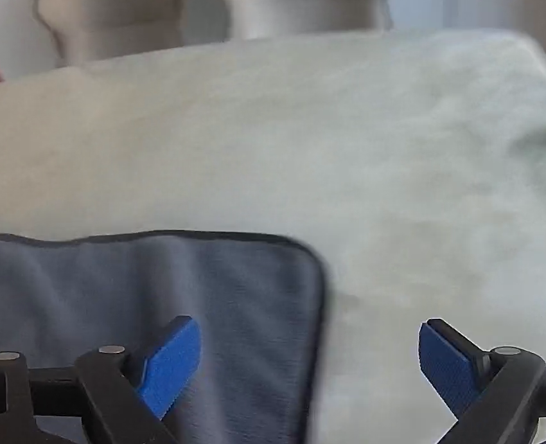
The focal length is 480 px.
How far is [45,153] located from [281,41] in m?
0.319

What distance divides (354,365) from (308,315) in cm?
4.0

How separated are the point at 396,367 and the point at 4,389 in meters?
0.207

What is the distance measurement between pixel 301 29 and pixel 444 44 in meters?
0.621

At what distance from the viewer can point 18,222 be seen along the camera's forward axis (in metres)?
0.400

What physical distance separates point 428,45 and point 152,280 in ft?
1.360

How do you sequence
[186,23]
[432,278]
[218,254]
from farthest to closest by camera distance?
1. [186,23]
2. [218,254]
3. [432,278]

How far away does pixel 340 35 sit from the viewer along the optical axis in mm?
572

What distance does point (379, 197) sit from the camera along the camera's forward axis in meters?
0.343

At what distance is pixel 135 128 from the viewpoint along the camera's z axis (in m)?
0.481

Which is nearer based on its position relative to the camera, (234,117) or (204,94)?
(234,117)

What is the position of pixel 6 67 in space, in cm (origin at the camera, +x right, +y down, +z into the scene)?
(-97.2, -55.0, 148.8)

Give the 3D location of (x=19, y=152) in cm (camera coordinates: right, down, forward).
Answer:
(-29.3, -7.8, 49.7)

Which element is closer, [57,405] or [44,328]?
[57,405]

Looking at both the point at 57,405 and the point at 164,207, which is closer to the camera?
the point at 57,405

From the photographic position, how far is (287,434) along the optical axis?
220 millimetres

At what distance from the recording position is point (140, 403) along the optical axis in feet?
0.248

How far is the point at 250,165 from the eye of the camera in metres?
0.396

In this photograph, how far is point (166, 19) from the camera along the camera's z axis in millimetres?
1090

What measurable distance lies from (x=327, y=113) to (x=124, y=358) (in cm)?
37.4

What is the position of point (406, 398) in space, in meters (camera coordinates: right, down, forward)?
(0.067, 0.091, 0.229)

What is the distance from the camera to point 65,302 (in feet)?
1.003

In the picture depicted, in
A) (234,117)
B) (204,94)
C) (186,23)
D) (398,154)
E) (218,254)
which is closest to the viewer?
(218,254)
